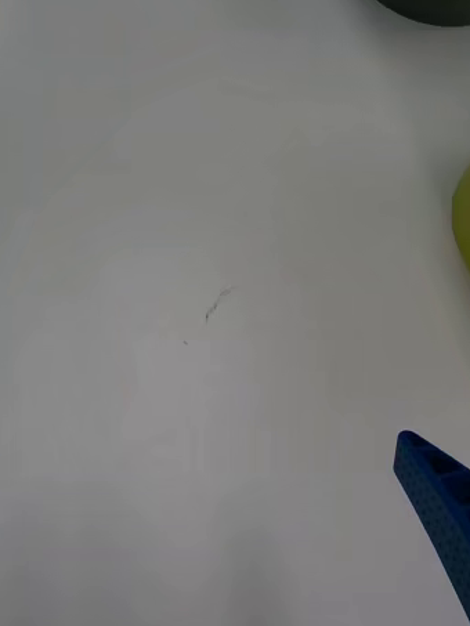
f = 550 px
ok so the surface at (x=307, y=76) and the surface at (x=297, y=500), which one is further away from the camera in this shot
surface at (x=307, y=76)
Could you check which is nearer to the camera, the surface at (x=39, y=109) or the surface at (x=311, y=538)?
surface at (x=311, y=538)
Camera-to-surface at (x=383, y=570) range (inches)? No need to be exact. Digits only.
13
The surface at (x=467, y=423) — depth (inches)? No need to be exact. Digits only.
14
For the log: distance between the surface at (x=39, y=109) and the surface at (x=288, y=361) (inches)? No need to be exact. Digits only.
10
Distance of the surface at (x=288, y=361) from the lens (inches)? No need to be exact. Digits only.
14
